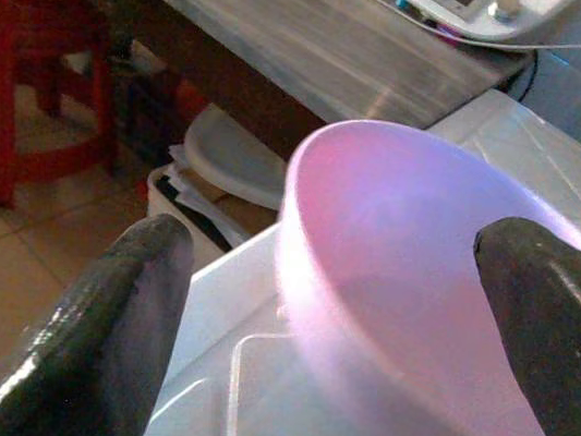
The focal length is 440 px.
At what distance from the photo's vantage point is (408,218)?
19.3cm

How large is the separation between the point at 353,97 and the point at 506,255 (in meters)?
0.283

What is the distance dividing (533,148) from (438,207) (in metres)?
0.317

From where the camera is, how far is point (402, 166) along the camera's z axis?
0.640ft

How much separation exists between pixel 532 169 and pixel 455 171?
0.265 metres

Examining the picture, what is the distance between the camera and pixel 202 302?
0.596ft

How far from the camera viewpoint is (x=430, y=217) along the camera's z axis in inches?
7.65

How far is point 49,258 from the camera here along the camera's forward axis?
37.23 inches

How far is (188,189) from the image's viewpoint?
2.786 feet

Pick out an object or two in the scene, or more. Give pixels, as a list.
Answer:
- bowl (415, 314)

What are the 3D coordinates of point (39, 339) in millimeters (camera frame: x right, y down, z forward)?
(-33, 16, 60)

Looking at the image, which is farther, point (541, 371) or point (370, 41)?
point (370, 41)

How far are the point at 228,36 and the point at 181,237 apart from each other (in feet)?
1.023

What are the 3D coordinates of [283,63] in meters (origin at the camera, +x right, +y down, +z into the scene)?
(-0.005, -0.123, 0.349)

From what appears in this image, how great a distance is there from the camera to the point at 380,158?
19.2 cm

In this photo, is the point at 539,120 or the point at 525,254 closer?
the point at 525,254

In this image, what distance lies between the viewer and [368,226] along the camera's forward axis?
18.8 cm
